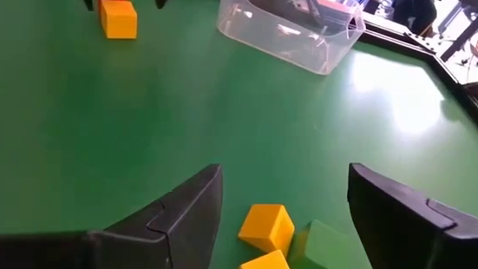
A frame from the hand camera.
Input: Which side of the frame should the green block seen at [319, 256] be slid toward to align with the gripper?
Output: Left
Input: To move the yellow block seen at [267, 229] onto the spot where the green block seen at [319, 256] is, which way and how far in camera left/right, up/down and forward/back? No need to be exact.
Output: Right: 33 mm, down: 12 mm, back: 14 mm
